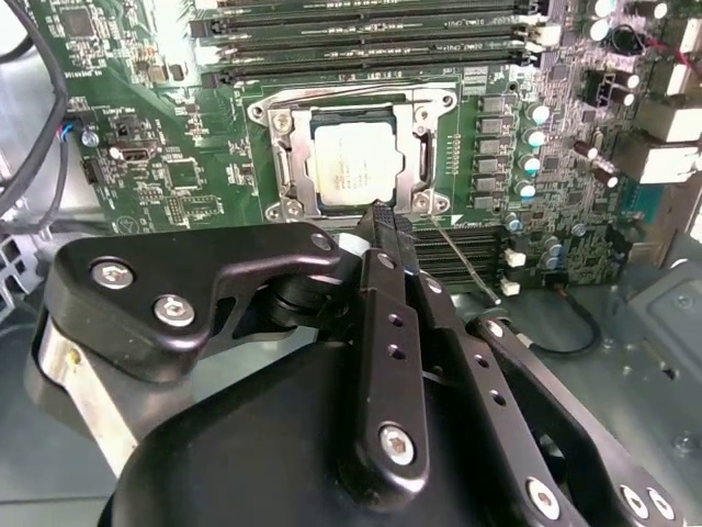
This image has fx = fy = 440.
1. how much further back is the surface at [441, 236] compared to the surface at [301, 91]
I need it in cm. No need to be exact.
4 cm
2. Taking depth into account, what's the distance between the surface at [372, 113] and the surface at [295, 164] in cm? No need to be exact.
5 cm
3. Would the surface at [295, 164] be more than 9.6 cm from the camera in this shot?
yes
